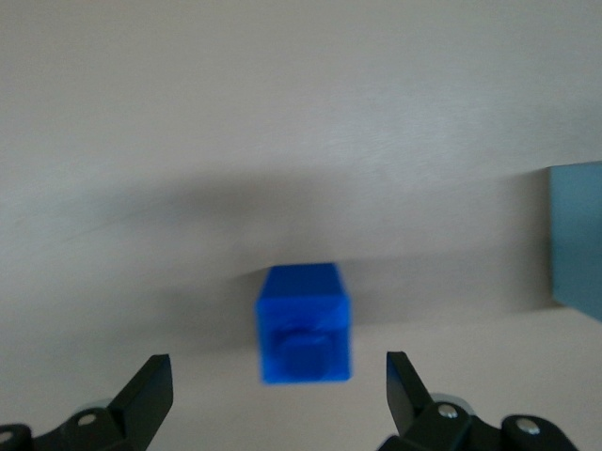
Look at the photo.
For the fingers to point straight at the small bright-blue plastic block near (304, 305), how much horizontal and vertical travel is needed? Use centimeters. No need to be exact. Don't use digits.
Right by one centimetre; up by one centimetre.
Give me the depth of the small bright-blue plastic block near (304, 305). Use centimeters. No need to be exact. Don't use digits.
Eighteen centimetres.
